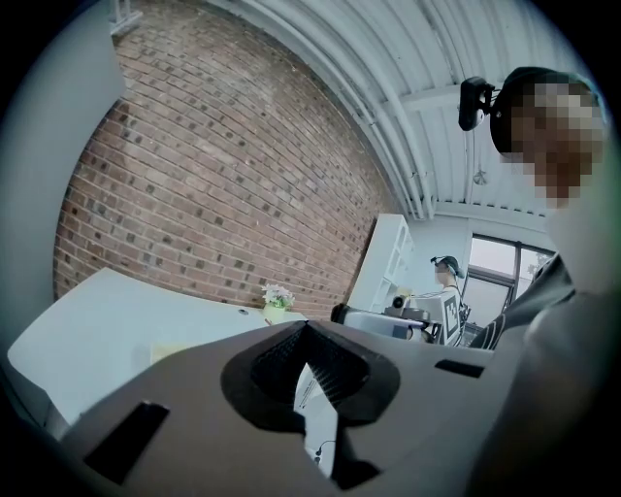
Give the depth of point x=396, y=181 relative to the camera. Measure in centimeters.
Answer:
173.7 cm.
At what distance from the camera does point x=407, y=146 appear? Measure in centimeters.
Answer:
124.9 cm.
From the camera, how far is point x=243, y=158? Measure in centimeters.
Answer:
66.0 cm.
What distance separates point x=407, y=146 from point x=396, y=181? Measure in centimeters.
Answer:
54.3 cm.
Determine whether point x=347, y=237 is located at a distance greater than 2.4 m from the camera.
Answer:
No.
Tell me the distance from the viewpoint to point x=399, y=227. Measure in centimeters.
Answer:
130.2 cm.
